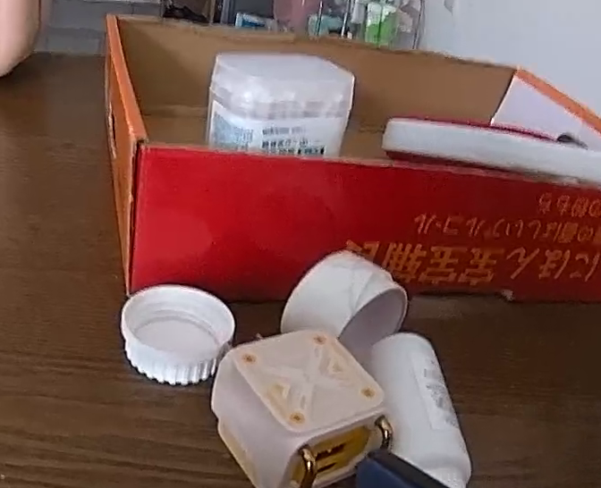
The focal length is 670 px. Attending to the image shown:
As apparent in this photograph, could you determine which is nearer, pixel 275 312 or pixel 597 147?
pixel 275 312

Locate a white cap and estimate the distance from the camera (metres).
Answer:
(174,333), 0.244 metres

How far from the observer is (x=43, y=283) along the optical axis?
273 mm

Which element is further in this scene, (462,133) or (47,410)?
(462,133)

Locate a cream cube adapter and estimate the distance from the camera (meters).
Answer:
(299, 413), 0.193 meters

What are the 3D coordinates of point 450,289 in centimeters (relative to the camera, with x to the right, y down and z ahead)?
(7.4, 2.1, 32.2)

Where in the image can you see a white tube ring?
(343, 297)

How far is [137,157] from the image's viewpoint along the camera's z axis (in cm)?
24.0

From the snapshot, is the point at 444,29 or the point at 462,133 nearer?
the point at 462,133

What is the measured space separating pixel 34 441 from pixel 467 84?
0.44 meters

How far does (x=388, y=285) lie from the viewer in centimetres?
24.5

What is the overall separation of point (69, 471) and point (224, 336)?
0.254 ft

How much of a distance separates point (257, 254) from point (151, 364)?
6.7 cm

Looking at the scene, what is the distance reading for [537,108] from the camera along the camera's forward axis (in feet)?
1.66

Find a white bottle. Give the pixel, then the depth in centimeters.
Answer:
(419, 405), 21.5 centimeters

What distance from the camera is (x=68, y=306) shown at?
26.4 cm

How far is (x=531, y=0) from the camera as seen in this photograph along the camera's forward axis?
1.46m

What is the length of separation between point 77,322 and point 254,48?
275 millimetres

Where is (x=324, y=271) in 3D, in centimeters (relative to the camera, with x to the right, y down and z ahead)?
(0.9, 1.0, 24.6)

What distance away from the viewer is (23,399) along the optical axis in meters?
0.21

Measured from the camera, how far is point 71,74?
1.694 ft
